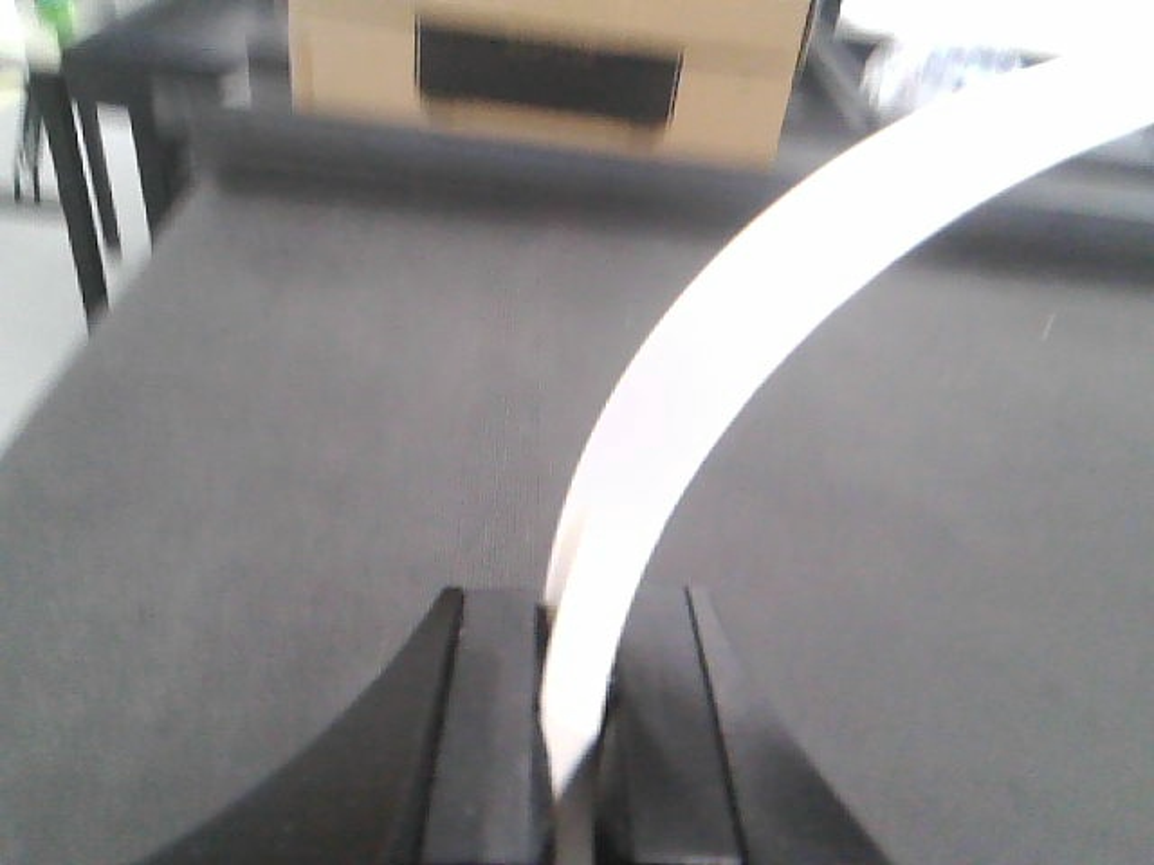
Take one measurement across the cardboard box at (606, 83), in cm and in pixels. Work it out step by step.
Real size ≈ 44.6 cm
Endpoints: (293, 83), (790, 83)
Size in pixels = 790 - 293 = 497 px
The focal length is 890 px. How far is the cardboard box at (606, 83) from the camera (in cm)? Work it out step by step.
Depth = focal length · real size / size in pixels = 890 · 44.6 / 497 = 79.9 cm
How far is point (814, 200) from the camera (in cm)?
9.0
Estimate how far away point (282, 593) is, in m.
0.470
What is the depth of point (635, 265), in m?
0.800
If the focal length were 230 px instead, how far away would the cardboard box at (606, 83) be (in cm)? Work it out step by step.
Depth = focal length · real size / size in pixels = 230 · 44.6 / 497 = 20.6 cm
